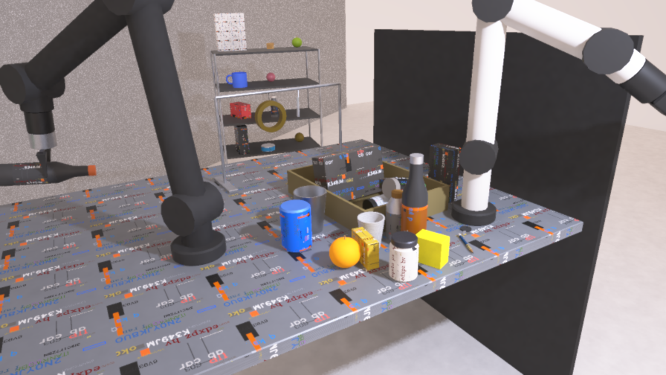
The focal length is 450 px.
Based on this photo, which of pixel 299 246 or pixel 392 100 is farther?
pixel 392 100

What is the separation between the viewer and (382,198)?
1.236 metres

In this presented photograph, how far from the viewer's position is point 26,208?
1.381 meters

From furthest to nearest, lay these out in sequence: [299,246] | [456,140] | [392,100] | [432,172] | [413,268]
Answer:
[392,100] → [456,140] → [432,172] → [299,246] → [413,268]

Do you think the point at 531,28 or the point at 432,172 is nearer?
the point at 531,28

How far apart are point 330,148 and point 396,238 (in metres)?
1.028

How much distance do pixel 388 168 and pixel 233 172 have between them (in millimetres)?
572

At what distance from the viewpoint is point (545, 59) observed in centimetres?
127.6

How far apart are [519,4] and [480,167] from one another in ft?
1.250

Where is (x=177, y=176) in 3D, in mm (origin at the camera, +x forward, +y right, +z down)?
(990, -340, -24)

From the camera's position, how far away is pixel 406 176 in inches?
55.30

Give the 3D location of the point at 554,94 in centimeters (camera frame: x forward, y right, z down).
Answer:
(127.4, 62.4, -26.2)

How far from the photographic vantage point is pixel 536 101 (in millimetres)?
1329

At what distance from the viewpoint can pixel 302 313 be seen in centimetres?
86.4

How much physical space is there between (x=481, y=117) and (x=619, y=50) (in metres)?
0.312

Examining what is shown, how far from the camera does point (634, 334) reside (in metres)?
1.771

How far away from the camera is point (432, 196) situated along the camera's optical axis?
1.242 meters

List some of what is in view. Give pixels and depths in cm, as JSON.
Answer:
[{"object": "box", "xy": [366, 248], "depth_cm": 98.5}, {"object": "bottle", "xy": [415, 198], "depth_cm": 102.3}]
